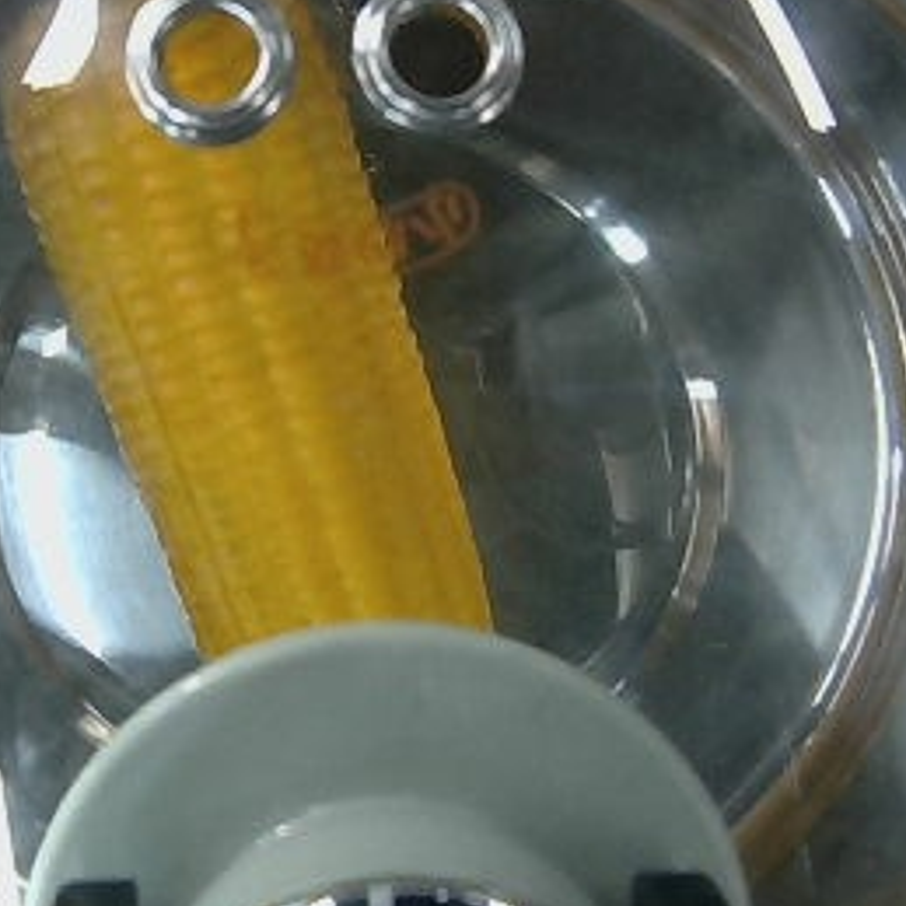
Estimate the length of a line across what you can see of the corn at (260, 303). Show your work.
Physical size ~ 4.7 cm
Edges: (88, 356), (393, 263)
Size in pixels = sqrt((393 - 88)**2 + (356 - 263)**2) = 319 px
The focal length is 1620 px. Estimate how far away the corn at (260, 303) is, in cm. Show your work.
Distance = focal length * physical size / size in pixels = 1620 * 4.7 / 319 = 23.9 cm
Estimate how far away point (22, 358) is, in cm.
28.0
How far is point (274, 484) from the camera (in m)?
0.231
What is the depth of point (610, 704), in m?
0.155
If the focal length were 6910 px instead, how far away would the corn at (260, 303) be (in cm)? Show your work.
Distance = focal length * physical size / size in pixels = 6910 * 4.7 / 319 = 101.8 cm
